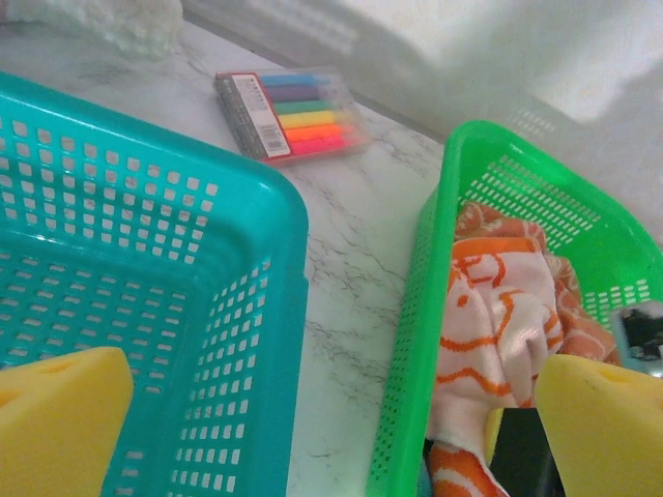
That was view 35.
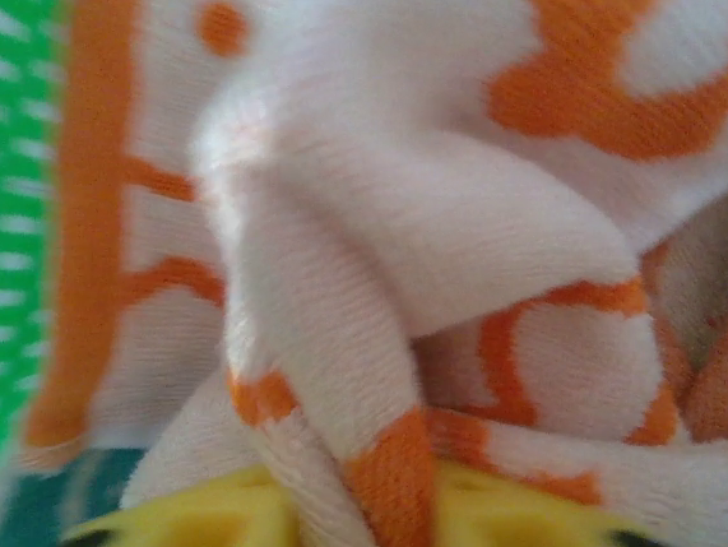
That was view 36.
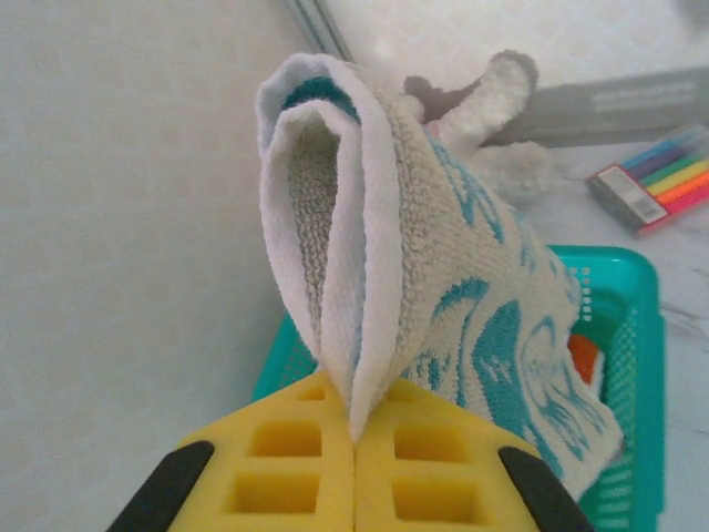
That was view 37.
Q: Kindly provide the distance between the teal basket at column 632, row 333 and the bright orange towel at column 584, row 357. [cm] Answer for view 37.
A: 6.3 cm.
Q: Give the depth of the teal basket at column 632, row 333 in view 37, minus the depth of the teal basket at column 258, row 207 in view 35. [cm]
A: 12.3 cm.
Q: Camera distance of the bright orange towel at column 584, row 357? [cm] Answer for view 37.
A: 40.5 cm.
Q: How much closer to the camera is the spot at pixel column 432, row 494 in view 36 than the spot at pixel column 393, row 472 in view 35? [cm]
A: 13.9 cm.
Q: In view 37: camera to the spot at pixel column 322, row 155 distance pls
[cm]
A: 8.3 cm.
